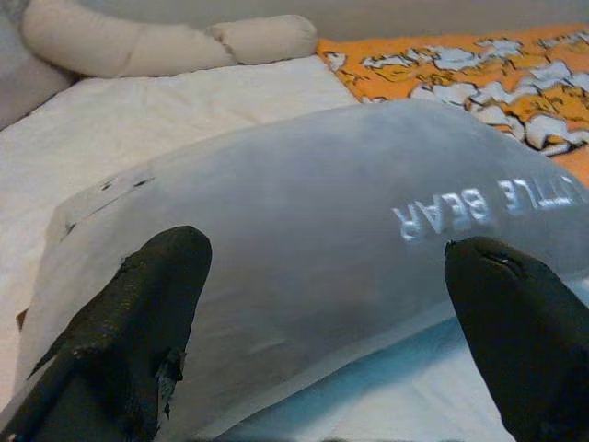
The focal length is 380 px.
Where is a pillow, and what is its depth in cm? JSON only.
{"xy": [328, 212], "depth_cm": 21.4}
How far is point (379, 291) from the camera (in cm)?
21.3
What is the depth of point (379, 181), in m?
0.230
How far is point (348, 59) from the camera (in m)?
0.983
